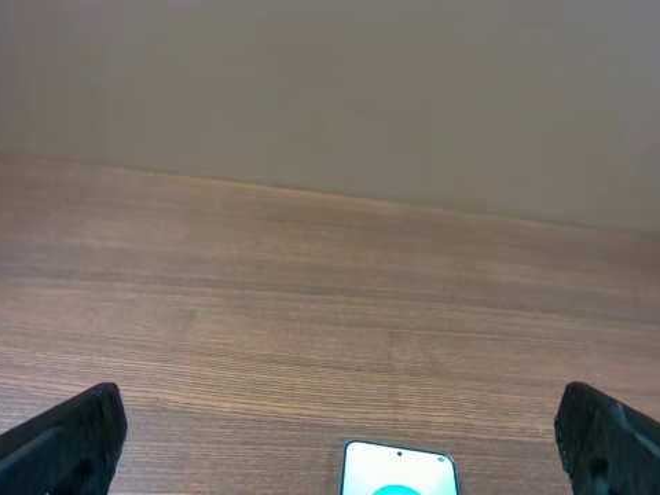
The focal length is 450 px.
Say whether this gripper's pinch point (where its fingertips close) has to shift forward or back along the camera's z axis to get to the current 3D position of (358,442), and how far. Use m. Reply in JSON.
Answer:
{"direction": "forward", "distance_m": 0.183}

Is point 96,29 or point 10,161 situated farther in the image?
point 10,161

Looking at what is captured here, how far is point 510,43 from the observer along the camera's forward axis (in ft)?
1.738

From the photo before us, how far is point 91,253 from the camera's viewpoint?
0.426 m

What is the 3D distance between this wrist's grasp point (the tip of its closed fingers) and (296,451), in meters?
0.202

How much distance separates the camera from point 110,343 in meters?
0.333

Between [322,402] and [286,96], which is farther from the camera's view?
[286,96]

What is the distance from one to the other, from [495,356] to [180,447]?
10.01 inches

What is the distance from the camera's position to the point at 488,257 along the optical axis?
0.526 metres

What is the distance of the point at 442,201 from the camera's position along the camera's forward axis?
63.8 centimetres

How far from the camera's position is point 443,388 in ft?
1.097

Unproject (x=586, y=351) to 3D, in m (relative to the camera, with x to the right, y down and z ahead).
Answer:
(0.234, 0.095, 0.395)

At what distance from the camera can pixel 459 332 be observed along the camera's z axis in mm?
396

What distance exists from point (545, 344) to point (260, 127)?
16.61 inches

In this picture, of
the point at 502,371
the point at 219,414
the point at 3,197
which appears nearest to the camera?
the point at 219,414

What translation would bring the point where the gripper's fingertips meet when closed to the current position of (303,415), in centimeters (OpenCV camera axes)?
(-2.0, 7.9, 20.3)

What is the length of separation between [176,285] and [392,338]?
0.644 ft

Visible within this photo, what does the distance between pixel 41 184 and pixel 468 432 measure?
0.532 meters

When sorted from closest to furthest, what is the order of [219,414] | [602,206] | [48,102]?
[219,414] → [48,102] → [602,206]

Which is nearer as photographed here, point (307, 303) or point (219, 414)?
point (219, 414)

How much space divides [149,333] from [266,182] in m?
0.324

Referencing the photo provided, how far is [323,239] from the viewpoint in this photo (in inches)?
20.08

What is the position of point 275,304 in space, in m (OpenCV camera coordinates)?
(-0.048, 0.050, 0.396)

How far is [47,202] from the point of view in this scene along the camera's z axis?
0.500 m

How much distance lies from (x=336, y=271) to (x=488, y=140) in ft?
0.981

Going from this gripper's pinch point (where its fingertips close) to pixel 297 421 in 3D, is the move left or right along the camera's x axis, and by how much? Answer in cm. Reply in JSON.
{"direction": "left", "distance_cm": 2.3}

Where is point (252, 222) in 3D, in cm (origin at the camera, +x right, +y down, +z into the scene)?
(-9.0, -3.0, 52.3)
